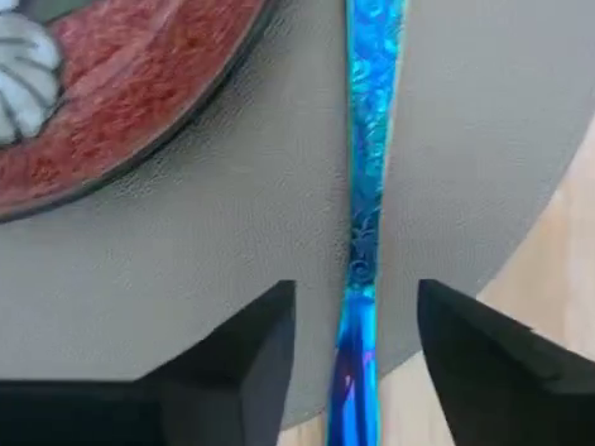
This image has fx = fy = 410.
Query: Can you tell me which is farther away, the point at 87,75 or the mat @ 164,313?
Result: the mat @ 164,313
Query: distance from camera to the point at 509,355?
Result: ~0.063 meters
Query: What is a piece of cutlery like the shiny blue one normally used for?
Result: Eating or serving food
Query: what is distance of the blue utensil @ 361,236 to the camera
Result: ~0.134 meters
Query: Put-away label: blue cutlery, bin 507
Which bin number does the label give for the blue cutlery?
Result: Bin 507
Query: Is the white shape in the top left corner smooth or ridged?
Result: Ridged
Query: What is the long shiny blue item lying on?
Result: It is lying on a grey mat.
